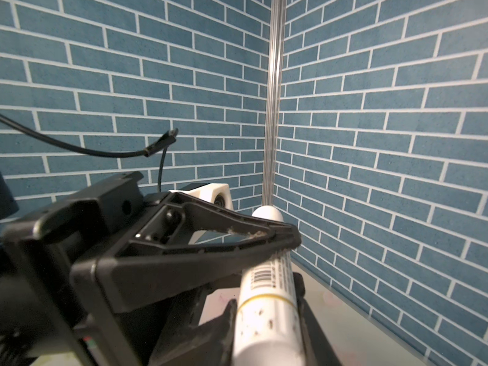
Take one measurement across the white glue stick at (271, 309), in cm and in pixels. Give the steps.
Real size ≈ 2.3 cm
Edges: (237, 309), (297, 309)
Size in the image = 297 - 237 = 60 px
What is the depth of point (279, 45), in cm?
67.5
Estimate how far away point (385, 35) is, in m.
0.441
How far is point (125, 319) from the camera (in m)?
0.082
